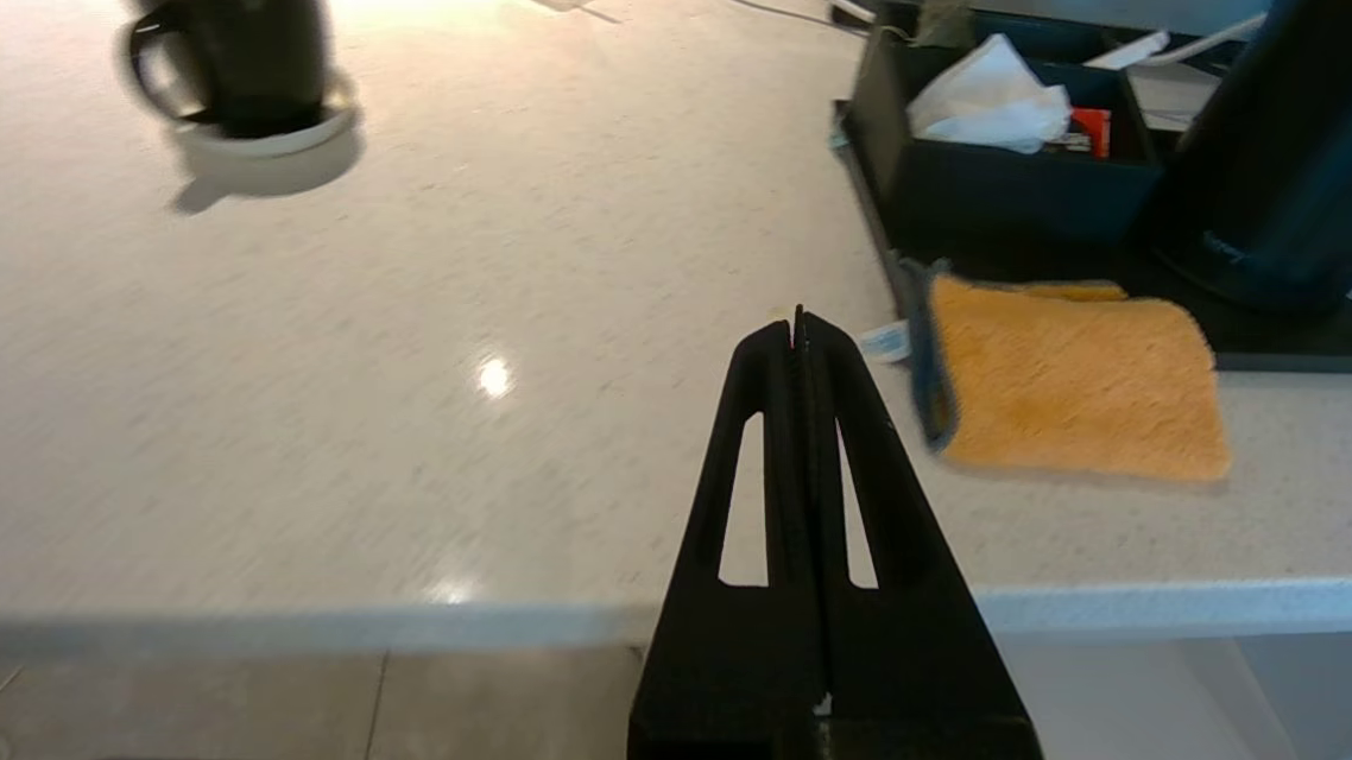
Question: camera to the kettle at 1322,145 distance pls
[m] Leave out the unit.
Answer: 0.410

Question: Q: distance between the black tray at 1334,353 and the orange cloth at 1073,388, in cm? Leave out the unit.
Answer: 19.4

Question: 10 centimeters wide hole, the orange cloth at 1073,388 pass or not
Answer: No.

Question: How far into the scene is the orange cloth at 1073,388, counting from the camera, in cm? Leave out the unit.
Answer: 37.7

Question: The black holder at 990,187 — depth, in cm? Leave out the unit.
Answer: 44.4

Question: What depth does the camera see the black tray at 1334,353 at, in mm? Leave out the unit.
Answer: 442

